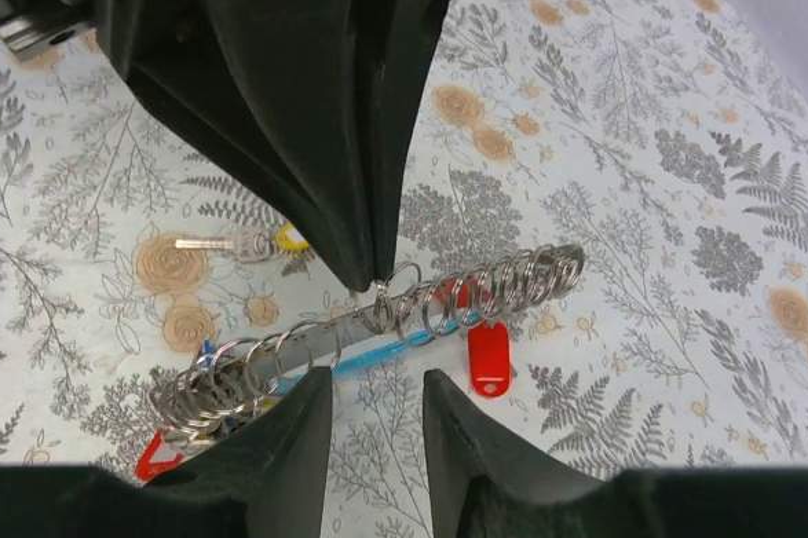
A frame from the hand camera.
**In image terms, is the needed movement of the red tag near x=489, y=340 to the left or to the right to align it with the gripper?**
Left.

**Taking the red tag as the fixed target, in which direction, right or left, must the yellow-capped key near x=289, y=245 travel within the frame?**
Right.

**Determine whether a 10 inches forward translation of the gripper moves the fingertips beyond the point level with the yellow-capped key. (yes/no)**
Yes.

**To place the yellow-capped key at the red tag, would a person move it down or up in the picture?**
Down.

